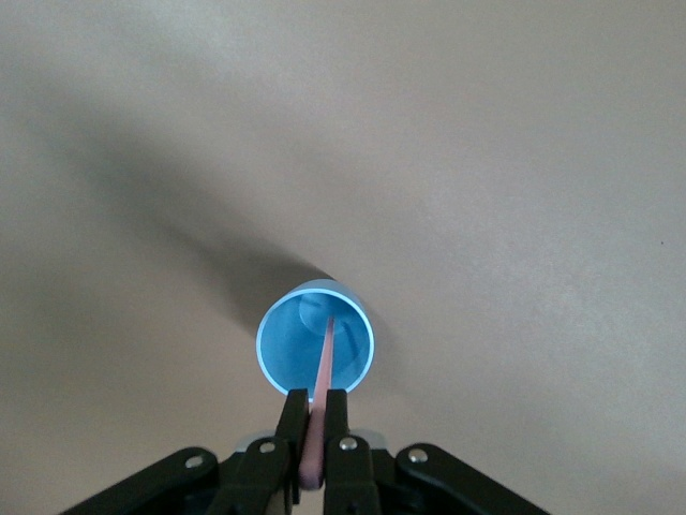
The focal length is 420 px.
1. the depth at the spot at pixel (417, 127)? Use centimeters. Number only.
35.6
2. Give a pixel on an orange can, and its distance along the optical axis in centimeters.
Can't see any orange can.
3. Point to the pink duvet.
Not in this picture.
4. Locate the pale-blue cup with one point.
(313, 348)
